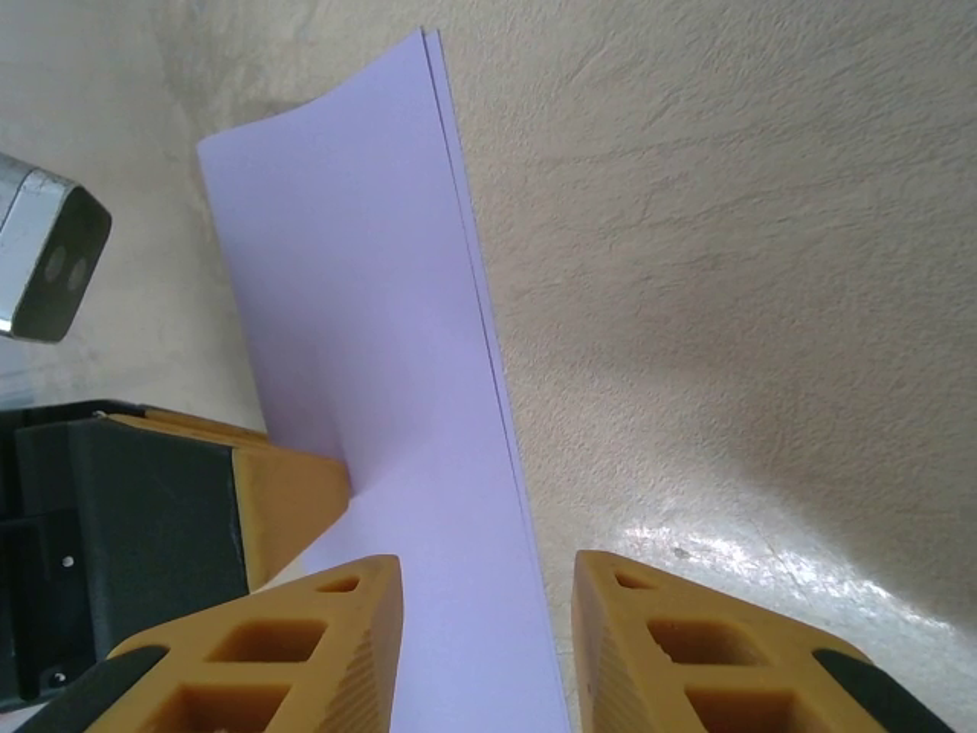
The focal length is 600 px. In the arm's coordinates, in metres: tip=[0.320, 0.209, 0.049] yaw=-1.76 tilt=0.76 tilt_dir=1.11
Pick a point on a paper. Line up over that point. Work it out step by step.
Paper: pixel (344, 217)
Going straight down, the gripper lands at: (620, 491)
Gap right in the picture ≈ -0.087 m
Gap up in the picture ≈ 0.052 m
Picture right, in the arm's axes = (cos(yaw), sin(yaw)) = (cos(-1.76), sin(-1.76)) = (-0.188, -0.982)
Picture up, in the arm's axes = (-sin(yaw), cos(yaw)) = (0.982, -0.188)
Move = gap right × picture right + gap up × picture up = -0.087 × (-0.188, -0.982) + 0.052 × (0.982, -0.188) = (0.067, 0.076) m
Goal = tip + move = (0.320, 0.209) + (0.067, 0.076) = (0.387, 0.285) m
Length of the move = √(0.067² + 0.076²) = 0.101 m
Lined up to begin with (within 0.02 m)? 0.101 ≥ 0.02, so no
